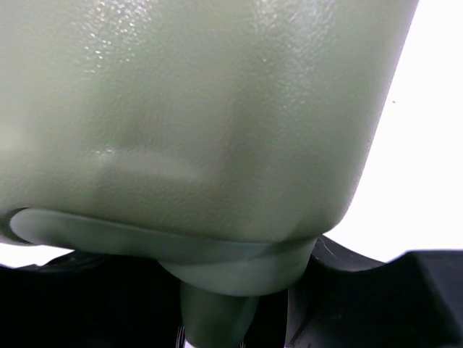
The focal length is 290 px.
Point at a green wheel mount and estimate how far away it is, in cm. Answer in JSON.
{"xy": [217, 304], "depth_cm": 8.9}
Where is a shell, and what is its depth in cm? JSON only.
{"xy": [217, 109], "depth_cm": 5.7}
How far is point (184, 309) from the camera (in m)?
0.094
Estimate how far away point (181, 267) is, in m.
0.071
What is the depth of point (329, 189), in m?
0.066
